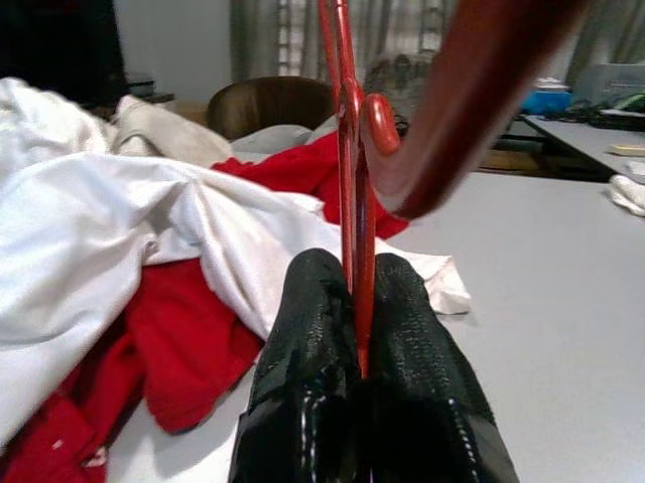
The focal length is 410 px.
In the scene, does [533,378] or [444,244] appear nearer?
[533,378]

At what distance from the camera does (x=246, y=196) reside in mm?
334

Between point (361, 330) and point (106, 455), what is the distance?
21.5 centimetres

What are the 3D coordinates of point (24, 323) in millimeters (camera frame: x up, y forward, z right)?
(-47, 223, -163)

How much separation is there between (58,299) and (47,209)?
69 mm

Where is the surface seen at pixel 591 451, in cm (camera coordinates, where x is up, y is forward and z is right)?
(-12.3, 23.7, 15.5)

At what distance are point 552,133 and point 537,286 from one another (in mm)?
833

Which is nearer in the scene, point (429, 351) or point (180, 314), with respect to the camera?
point (429, 351)

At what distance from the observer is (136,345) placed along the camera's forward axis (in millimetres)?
241

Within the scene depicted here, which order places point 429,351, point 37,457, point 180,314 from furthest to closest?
point 180,314, point 37,457, point 429,351

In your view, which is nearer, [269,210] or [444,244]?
[269,210]

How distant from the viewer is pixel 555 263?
0.44m

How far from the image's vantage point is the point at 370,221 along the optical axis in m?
0.07

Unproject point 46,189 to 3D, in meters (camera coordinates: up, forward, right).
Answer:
(0.033, 0.276, -0.186)

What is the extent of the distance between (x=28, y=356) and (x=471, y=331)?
295 millimetres

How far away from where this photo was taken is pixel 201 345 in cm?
24.8

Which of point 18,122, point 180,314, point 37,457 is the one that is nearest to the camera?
point 37,457

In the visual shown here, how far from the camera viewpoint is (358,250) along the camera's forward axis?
0.241 feet

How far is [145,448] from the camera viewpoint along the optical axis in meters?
0.22

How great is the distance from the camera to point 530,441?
24.0 cm

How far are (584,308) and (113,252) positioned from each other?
15.29 inches

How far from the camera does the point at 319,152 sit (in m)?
0.50

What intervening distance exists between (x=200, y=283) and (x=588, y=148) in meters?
0.96
